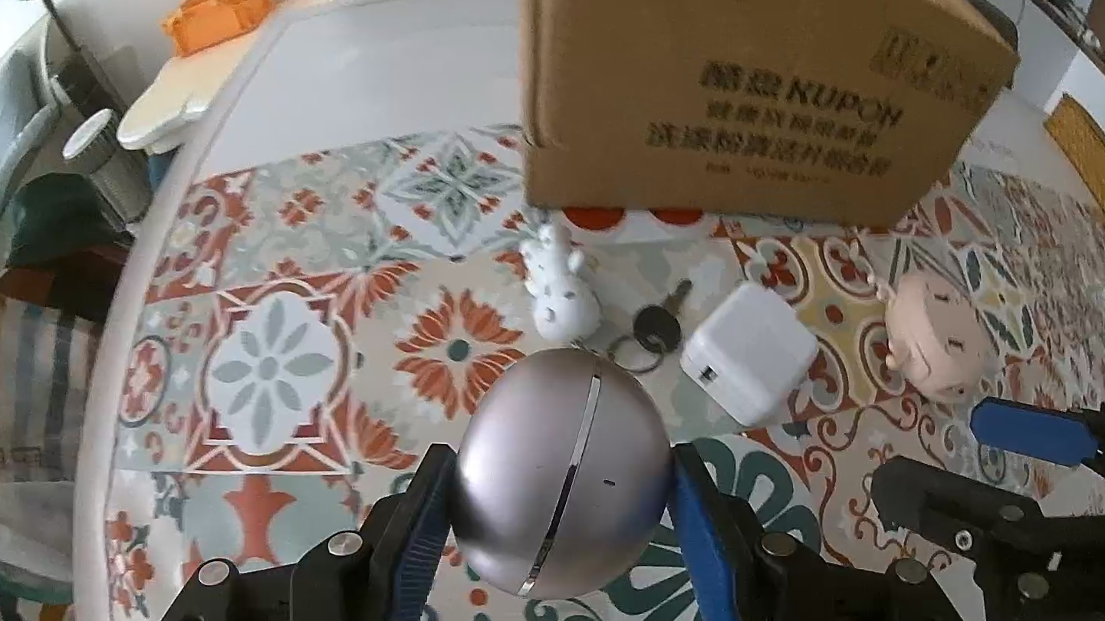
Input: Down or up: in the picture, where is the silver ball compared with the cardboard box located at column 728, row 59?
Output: down
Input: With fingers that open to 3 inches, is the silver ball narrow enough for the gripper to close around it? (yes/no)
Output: yes
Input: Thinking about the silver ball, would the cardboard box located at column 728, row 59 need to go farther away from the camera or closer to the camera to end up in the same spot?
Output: closer
